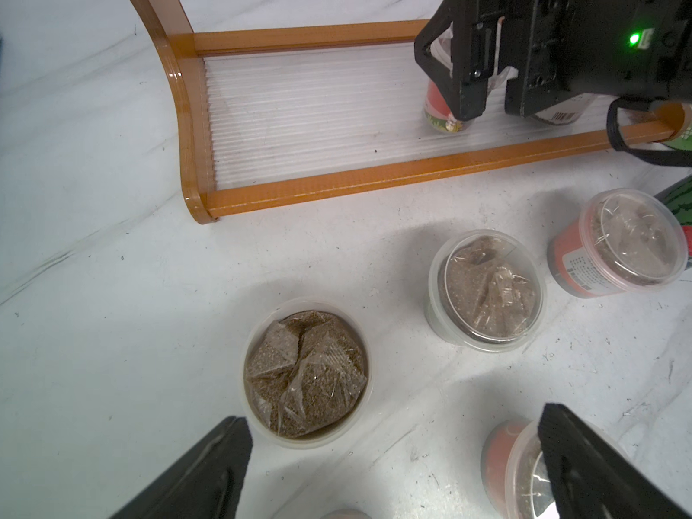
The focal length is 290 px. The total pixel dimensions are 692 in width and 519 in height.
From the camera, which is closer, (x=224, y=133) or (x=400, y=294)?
(x=400, y=294)

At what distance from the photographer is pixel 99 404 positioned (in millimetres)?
211

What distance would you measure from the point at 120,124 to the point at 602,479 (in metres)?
0.377

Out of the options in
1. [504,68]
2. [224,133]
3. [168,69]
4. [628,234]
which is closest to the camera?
[504,68]

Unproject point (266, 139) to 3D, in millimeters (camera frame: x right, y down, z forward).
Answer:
(-73, -106, 279)

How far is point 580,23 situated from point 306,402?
0.775ft

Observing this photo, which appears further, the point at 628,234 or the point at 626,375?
the point at 626,375

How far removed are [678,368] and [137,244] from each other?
0.464m

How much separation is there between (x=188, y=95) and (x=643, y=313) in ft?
1.391

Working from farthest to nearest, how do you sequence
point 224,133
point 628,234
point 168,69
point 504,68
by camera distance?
point 224,133
point 168,69
point 628,234
point 504,68

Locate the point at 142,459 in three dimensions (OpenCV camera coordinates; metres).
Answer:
(-0.131, 0.122, 0.202)

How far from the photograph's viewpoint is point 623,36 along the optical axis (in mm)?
123

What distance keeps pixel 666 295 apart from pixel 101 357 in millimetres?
473

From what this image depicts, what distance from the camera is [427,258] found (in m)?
0.249

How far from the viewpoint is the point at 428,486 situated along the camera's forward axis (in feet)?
0.657

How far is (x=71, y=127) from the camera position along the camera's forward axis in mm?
278

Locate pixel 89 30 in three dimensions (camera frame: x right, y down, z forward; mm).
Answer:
(-253, -214, 313)

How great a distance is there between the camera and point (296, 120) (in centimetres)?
28.7

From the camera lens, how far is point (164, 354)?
0.221 m

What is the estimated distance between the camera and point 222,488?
8.3 centimetres

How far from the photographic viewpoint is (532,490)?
148 millimetres

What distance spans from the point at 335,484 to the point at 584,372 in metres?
0.213
